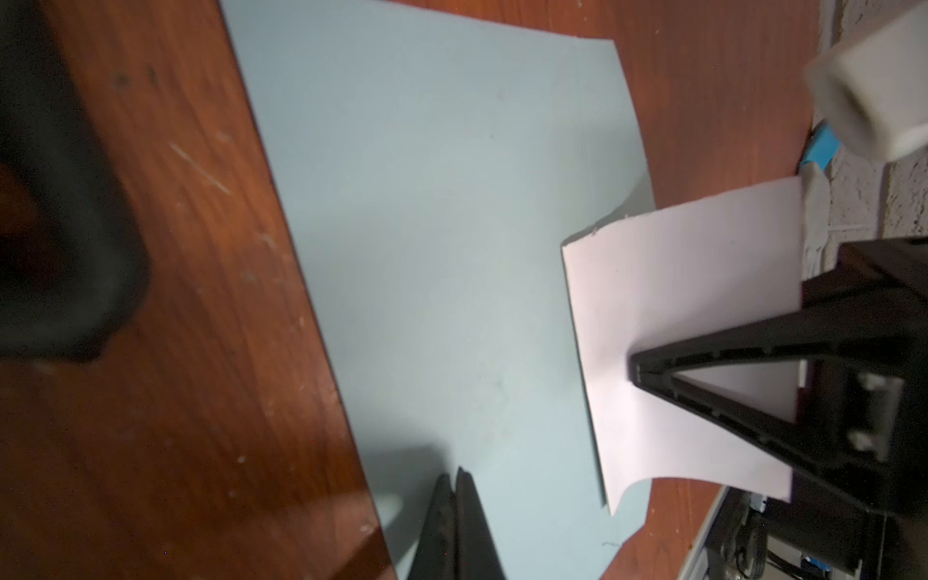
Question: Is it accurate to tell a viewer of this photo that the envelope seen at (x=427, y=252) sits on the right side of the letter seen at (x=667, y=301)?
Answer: no

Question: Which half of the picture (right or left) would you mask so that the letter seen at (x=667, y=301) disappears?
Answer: right

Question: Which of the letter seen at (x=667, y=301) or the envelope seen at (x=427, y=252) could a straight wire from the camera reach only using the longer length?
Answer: the letter

